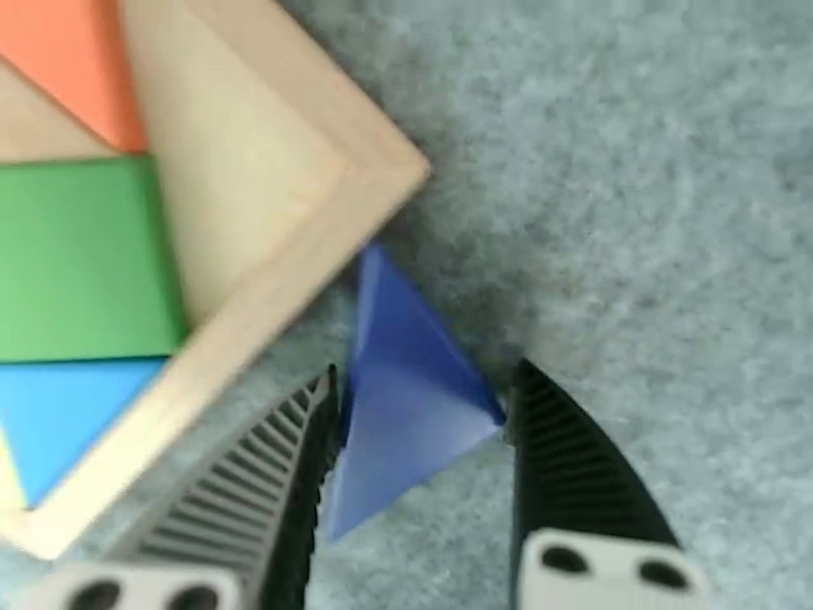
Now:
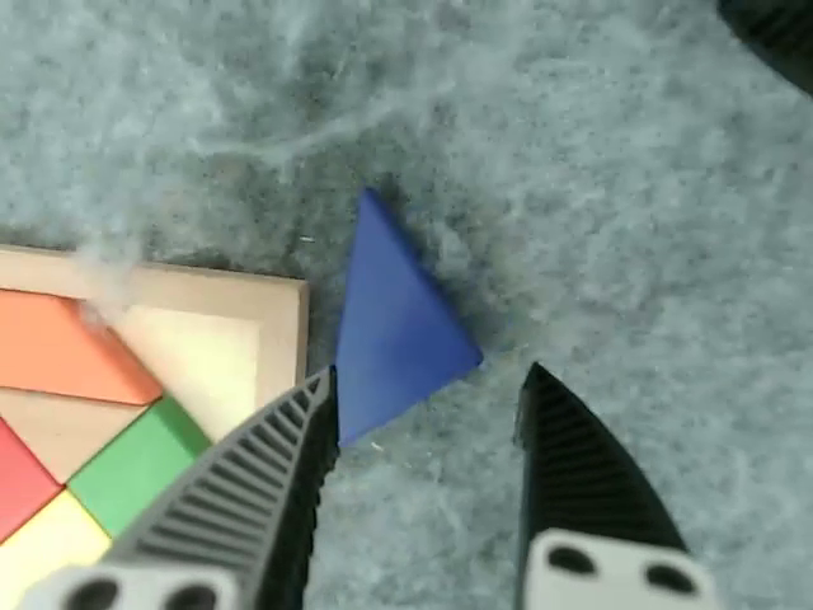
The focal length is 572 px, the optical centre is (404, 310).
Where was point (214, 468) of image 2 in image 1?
on the gripper
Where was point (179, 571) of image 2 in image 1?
on the gripper
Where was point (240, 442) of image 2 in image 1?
on the gripper
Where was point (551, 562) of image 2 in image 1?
on the gripper
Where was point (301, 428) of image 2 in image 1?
on the gripper
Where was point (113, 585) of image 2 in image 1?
on the gripper
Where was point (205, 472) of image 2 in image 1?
on the gripper
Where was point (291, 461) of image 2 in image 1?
on the gripper
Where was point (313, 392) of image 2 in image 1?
on the gripper
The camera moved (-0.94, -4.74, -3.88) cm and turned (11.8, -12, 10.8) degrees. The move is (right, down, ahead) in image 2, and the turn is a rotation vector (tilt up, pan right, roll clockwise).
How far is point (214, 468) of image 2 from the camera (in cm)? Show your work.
Match in image 1: it moves with the camera, so can't triangulate
Depth ≈ 9.5 cm
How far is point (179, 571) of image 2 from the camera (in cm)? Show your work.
Match in image 1: it moves with the camera, so can't triangulate
Depth ≈ 7.5 cm
